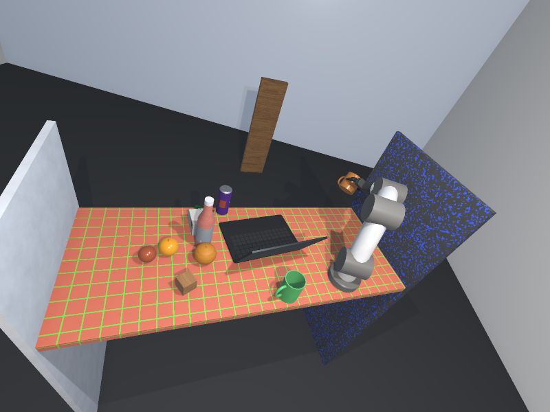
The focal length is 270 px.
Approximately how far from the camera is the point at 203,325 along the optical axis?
5.640ft

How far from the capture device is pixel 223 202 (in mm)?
1114

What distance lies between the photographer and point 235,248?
1.037 m

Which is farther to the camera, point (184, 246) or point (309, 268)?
point (309, 268)

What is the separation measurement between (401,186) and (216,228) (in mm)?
788

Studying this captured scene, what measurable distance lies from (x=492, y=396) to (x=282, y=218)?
6.883 feet

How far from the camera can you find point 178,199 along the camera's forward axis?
97.71 inches

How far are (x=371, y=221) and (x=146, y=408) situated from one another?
1.448 m

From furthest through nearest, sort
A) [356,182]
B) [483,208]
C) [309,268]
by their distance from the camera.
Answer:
[356,182] > [309,268] > [483,208]

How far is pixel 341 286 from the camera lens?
102.6 cm

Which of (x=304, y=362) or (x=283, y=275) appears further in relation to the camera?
(x=304, y=362)

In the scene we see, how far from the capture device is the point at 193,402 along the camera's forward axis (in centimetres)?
141.7

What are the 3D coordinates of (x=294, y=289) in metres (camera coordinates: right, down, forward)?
(0.065, 0.276, 0.881)

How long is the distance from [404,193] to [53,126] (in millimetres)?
1230

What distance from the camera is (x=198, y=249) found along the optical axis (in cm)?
92.6

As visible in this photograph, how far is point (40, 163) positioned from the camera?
0.691m

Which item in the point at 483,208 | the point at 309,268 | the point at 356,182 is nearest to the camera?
the point at 483,208

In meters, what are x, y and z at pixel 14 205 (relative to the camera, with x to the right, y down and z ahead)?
(-0.555, -0.001, 0.566)

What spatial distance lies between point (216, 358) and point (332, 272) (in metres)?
1.026

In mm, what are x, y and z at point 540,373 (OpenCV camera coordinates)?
(1873, 1180, 1878)

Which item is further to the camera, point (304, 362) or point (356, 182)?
point (304, 362)

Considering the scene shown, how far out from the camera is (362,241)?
3.123 ft

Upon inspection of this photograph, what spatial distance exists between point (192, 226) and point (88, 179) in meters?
1.920
